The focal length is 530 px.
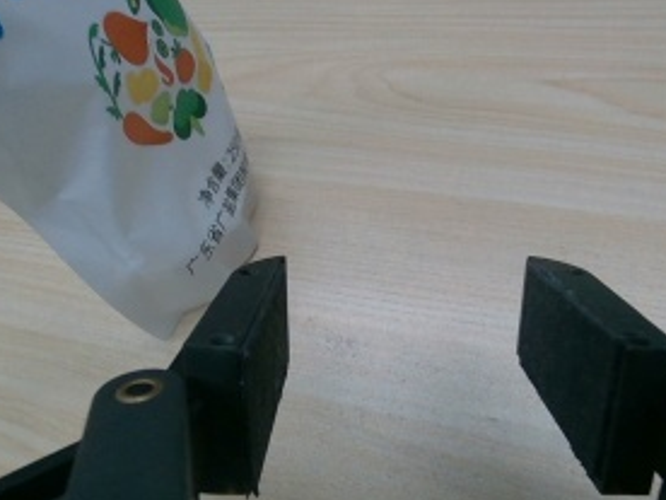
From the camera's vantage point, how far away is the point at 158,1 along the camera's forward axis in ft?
0.472

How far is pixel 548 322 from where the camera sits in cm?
8.9

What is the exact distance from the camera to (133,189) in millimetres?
136

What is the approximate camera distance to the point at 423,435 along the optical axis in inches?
5.23

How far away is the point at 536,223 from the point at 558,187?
1.8cm

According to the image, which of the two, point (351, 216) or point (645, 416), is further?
point (351, 216)

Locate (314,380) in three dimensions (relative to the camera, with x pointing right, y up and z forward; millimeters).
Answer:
(-5, -37, 148)

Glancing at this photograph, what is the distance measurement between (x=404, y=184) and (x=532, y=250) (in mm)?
52

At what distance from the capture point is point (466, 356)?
0.144 m

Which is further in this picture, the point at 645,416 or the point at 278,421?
the point at 278,421

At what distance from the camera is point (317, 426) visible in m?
0.140

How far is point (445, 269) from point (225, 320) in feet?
0.326

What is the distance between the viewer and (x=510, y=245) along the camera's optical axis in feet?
0.541

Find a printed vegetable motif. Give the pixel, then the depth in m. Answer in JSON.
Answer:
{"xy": [158, 47], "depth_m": 0.140}

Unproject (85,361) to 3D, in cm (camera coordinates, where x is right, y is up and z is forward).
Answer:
(-7.7, -3.5, 16.7)

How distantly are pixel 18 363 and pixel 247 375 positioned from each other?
0.135 metres

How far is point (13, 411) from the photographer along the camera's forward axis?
0.161 meters

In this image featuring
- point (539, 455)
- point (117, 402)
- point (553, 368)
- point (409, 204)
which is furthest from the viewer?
point (409, 204)
